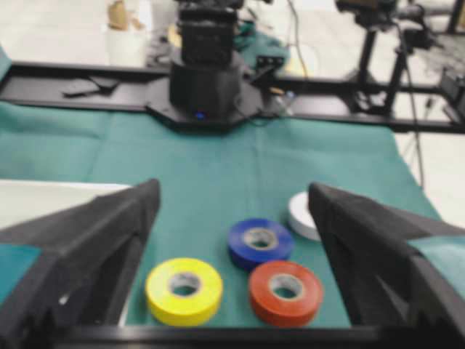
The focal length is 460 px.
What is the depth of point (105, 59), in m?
2.23
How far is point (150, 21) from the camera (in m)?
2.16
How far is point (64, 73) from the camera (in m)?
0.91
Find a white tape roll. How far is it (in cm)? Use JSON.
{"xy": [299, 218], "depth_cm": 55.8}
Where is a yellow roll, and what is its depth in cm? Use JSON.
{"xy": [175, 309], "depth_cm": 43.1}
